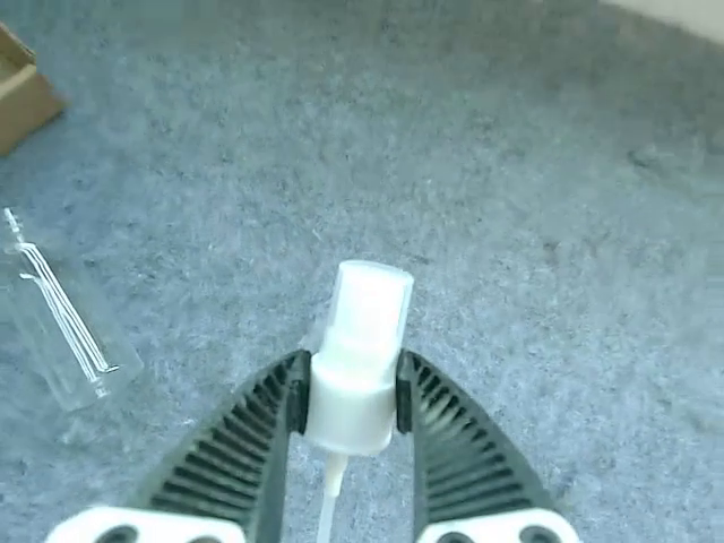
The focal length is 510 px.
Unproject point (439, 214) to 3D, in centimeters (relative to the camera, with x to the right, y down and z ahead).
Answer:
(4.4, -3.9, 34.3)

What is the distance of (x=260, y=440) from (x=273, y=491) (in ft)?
0.033

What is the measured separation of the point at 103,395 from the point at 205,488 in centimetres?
23.4

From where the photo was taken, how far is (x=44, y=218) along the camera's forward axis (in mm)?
296

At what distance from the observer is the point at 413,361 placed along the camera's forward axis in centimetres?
12.2

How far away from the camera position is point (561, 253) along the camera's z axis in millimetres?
352

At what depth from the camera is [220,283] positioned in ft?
1.005

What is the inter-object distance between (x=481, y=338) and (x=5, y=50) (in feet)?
1.097

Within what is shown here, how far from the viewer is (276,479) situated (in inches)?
3.55

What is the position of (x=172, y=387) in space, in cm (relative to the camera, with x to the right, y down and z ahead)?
(-11.3, 6.5, 28.7)

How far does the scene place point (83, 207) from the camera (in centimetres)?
30.1

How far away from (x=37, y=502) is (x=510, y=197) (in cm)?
33.1

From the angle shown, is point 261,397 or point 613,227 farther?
point 613,227

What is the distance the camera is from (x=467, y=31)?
0.379 meters

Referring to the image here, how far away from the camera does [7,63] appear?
308 mm

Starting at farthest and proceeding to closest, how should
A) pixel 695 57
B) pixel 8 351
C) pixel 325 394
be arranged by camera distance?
1. pixel 695 57
2. pixel 8 351
3. pixel 325 394

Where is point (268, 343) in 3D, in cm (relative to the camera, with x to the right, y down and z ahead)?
(-6.3, 4.2, 30.2)

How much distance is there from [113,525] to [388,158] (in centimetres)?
30.0

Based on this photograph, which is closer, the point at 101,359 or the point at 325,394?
the point at 325,394

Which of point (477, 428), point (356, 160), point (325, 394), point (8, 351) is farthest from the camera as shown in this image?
point (356, 160)

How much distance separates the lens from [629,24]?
408 millimetres

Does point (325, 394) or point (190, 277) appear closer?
point (325, 394)

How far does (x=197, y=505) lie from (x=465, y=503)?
0.042m
